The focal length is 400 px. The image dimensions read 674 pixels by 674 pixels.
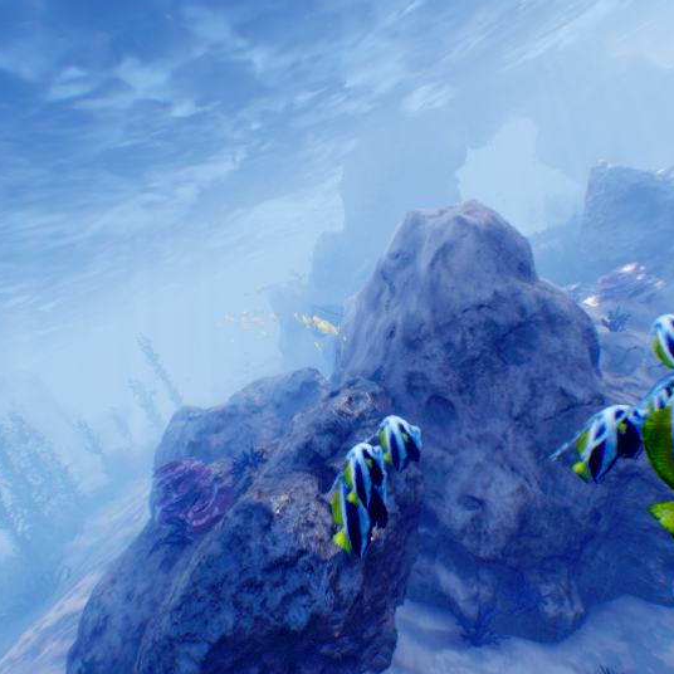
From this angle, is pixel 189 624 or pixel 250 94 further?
pixel 250 94

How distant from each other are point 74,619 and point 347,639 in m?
6.72

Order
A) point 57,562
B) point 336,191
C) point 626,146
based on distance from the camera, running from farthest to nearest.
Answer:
1. point 336,191
2. point 626,146
3. point 57,562

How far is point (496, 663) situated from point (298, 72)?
1767 cm

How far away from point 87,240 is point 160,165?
764 cm

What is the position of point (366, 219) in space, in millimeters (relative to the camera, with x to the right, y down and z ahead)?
(2142, -8540, 29043)

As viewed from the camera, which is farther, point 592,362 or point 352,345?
point 352,345

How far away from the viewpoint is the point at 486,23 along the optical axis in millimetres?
18831

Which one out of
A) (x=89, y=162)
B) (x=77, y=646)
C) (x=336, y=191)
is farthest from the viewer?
(x=336, y=191)

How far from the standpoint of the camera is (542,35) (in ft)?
80.2

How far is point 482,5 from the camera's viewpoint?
16960 mm

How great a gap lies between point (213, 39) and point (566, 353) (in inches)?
485

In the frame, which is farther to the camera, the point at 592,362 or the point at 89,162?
the point at 89,162

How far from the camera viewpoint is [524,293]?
19.4ft

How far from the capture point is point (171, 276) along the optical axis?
42527mm

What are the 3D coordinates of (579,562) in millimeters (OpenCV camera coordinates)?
(3377, 3143, 5677)

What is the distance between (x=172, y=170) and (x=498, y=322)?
686 inches

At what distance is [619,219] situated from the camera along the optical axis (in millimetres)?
13468

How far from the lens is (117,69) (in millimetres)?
10642

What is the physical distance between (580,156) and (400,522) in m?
38.4

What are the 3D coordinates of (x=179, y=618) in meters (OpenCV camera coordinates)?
(-1.59, 2.83, 4.08)

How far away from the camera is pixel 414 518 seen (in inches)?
186

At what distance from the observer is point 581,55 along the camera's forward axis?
29804 millimetres
